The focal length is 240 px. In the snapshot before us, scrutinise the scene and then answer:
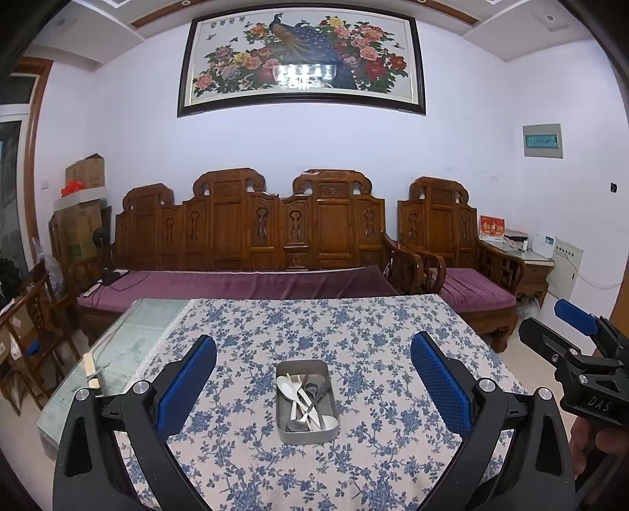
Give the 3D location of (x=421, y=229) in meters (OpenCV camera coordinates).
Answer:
(0.758, -0.268, 1.583)

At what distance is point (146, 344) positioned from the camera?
0.631 m

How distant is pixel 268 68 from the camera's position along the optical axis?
1.238 meters

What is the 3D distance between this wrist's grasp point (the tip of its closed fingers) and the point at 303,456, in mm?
398

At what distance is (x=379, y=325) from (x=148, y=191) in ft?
5.938

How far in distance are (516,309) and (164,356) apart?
1783 millimetres

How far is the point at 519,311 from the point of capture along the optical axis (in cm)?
121.2

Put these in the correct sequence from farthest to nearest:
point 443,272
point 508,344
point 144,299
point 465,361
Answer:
point 508,344 > point 443,272 > point 144,299 > point 465,361

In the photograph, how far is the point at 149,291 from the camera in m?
1.216

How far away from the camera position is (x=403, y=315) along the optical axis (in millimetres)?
839

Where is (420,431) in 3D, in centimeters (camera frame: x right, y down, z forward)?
(22.6, 34.8, 39.1)

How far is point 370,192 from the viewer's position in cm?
154.0

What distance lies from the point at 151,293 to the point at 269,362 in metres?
1.028

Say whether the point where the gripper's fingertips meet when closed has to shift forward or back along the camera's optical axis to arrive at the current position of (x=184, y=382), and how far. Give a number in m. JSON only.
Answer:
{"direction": "back", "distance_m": 0.052}

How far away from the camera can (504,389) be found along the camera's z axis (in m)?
0.439

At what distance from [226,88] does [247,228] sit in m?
1.048

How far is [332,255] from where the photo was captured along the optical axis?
1.573m

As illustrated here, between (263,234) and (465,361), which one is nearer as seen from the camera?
(465,361)

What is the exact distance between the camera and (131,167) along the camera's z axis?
4.630ft

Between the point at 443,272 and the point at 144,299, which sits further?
the point at 443,272

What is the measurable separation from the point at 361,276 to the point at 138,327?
1205mm

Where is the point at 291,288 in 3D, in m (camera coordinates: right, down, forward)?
(-0.124, 0.112, 1.297)

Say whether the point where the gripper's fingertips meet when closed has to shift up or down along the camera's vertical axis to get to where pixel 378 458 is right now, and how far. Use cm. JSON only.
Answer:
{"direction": "down", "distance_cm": 33.1}

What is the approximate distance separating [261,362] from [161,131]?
1794mm

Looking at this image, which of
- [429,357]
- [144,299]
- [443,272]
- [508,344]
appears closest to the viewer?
[429,357]

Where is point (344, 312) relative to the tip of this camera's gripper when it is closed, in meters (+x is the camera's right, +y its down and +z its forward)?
(0.112, 0.130, 0.738)

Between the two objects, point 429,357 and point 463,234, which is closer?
point 429,357
